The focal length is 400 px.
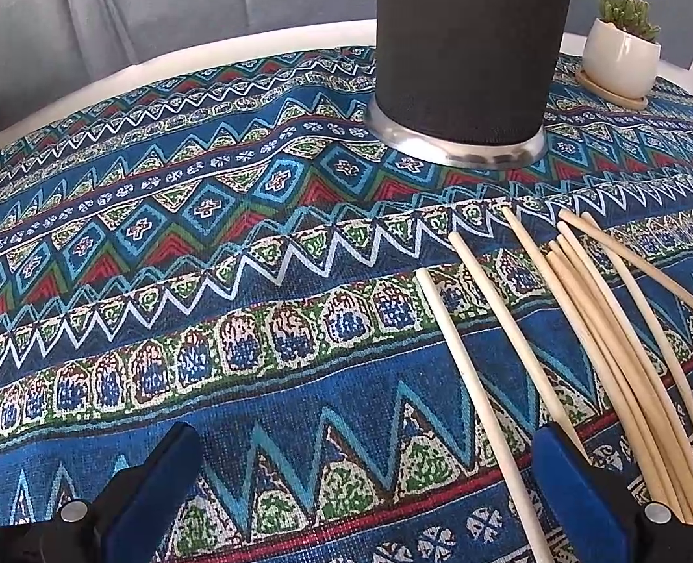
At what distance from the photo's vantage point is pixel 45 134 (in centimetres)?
29.1

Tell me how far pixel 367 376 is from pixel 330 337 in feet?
0.06

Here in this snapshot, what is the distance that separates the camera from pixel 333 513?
9.8 centimetres

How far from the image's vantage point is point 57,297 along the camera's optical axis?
15.6 cm

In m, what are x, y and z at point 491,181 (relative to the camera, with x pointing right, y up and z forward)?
(0.074, 0.053, 0.194)

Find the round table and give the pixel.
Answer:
(202, 326)

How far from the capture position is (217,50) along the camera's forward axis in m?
0.41

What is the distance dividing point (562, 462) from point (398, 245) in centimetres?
10.5

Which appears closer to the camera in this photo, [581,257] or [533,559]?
[533,559]

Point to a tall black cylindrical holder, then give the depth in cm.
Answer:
[470,23], 15.2 cm

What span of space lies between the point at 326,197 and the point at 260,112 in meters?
0.12

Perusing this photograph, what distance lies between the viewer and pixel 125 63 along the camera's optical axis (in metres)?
0.38

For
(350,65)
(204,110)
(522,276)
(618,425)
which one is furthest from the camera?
(350,65)

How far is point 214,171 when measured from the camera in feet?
0.69

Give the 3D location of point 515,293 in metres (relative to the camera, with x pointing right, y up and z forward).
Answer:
(0.065, -0.004, 0.146)

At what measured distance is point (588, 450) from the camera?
0.10 m

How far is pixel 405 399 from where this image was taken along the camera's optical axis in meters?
0.12

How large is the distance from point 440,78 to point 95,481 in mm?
225

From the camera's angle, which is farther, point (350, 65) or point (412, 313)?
point (350, 65)
